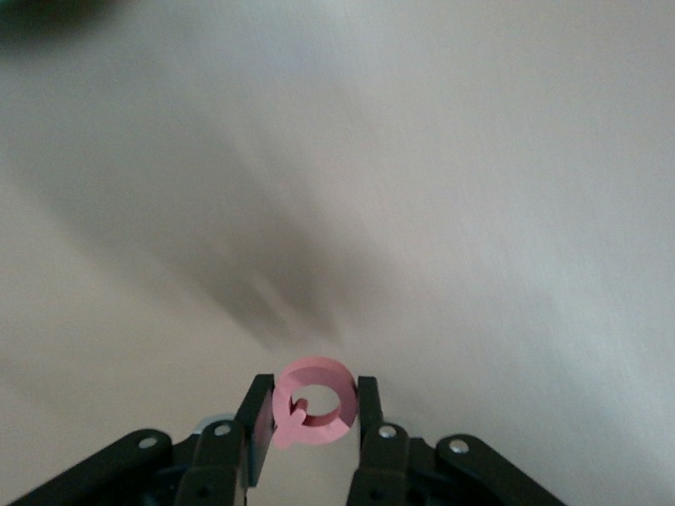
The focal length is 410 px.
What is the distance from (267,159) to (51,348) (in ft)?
0.54

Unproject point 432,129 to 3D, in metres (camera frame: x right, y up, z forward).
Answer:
(0.040, 0.056, 0.177)

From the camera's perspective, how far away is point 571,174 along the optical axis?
0.577 ft

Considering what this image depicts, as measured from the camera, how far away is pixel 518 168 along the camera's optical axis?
17.7 cm

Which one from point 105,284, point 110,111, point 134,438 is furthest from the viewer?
point 105,284

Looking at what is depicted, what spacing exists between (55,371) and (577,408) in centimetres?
28.0

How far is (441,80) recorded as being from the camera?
172 millimetres

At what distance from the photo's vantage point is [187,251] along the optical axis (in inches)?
7.97

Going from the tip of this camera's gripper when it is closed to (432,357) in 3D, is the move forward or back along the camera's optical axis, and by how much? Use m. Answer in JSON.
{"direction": "forward", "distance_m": 0.039}

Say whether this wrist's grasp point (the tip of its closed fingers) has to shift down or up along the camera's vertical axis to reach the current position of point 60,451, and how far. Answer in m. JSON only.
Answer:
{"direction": "down", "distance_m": 0.054}

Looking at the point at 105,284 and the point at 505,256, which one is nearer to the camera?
the point at 505,256

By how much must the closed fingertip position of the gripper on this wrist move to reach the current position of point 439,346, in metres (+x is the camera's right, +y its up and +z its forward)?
(0.059, 0.019, 0.037)

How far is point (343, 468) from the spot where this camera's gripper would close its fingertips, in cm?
8.2

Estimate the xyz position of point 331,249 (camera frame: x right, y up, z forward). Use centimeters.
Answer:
(-0.4, 0.4, 19.5)

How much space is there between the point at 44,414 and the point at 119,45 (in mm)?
208

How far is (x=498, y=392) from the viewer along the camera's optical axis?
20.4cm

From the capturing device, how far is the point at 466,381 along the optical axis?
204 mm

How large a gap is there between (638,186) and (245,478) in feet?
0.62

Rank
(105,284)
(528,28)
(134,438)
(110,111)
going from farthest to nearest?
(105,284) → (110,111) → (528,28) → (134,438)

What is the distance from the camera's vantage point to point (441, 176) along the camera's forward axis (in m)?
0.18

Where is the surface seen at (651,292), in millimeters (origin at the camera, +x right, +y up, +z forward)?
(141, -16, 184)

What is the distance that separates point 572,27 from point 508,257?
0.10m

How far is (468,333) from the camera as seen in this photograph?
0.20m

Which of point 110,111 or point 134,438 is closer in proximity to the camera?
point 134,438

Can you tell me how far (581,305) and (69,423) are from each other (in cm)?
28.5

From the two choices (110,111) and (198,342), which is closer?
(110,111)

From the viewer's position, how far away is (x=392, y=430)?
0.386 feet
